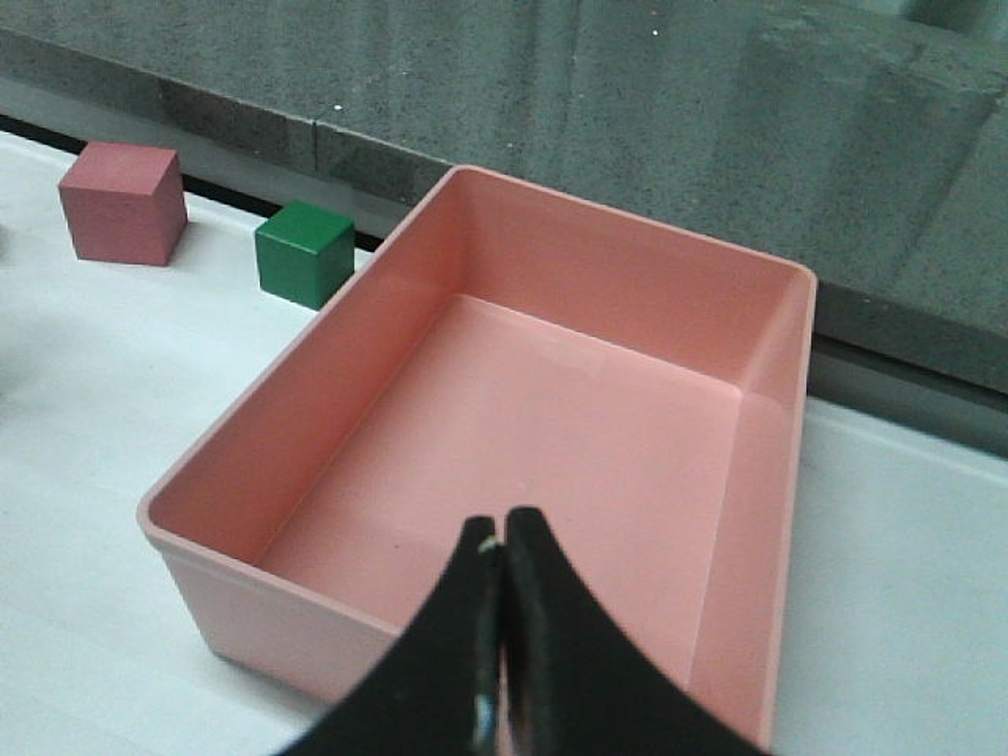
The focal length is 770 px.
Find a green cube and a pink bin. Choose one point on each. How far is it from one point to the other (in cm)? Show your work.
Green cube: pixel (306, 243), depth ≈ 51.0 cm
Pink bin: pixel (589, 363), depth ≈ 52.7 cm
Gap in the image plane ≈ 20.4 cm
Depth gap = 52.7 - 51.0 = 1.7 cm
Total distance = √(gap in the image plane² + depth gap²) = √(20.4² + 1.7²) = 20.5 cm
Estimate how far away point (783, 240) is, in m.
0.51
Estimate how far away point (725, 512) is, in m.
0.44
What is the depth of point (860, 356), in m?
0.51
